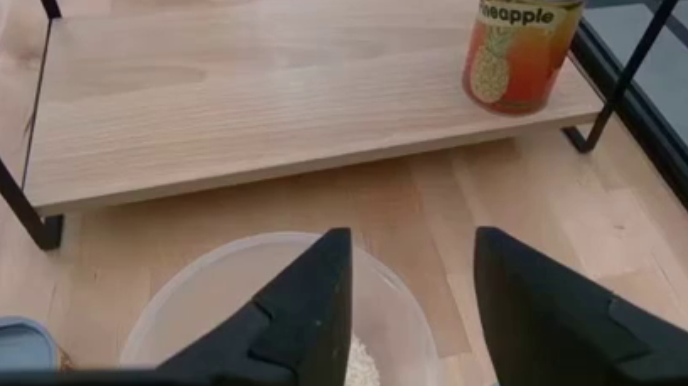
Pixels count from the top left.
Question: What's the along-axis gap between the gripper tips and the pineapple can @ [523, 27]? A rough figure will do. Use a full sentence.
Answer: The gripper's remaining advance to be level with the pineapple can @ [523, 27] is 10 in.

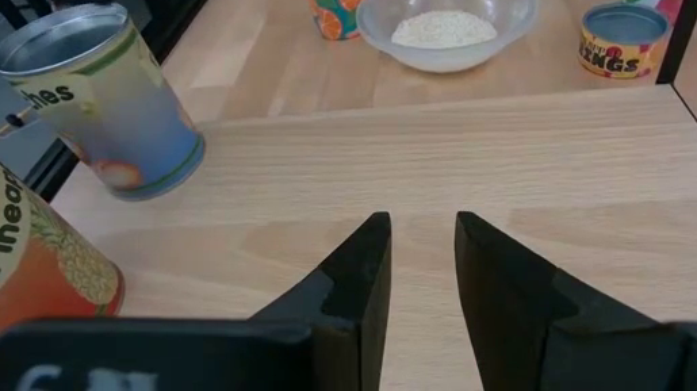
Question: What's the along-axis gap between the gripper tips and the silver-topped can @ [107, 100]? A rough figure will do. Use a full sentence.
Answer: The gripper's remaining advance to be level with the silver-topped can @ [107, 100] is 4 in.

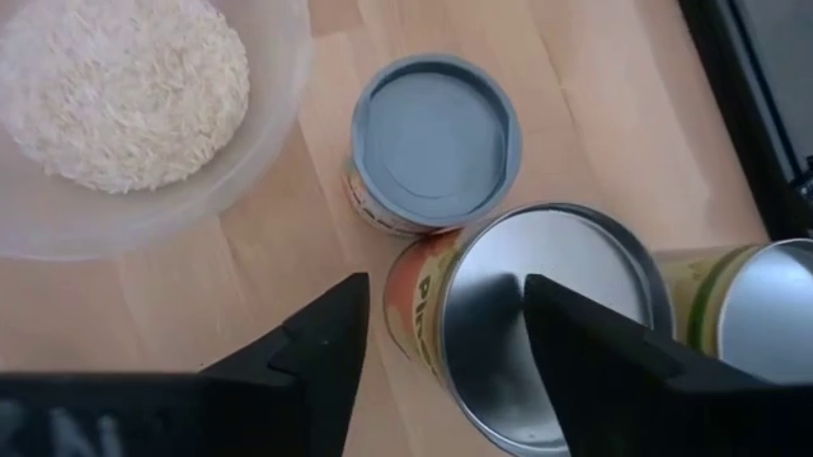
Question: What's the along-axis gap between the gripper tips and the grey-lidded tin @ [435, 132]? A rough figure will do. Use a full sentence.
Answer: The gripper's remaining advance to be level with the grey-lidded tin @ [435, 132] is 2 in.

